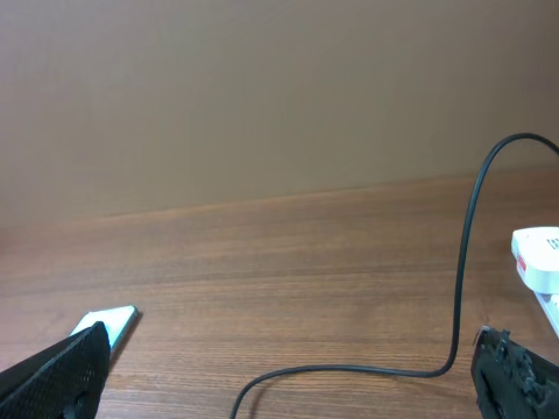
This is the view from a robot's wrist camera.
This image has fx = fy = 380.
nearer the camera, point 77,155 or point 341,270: point 341,270
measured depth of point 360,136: 581 mm
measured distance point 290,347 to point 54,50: 599 mm
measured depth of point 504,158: 550 mm
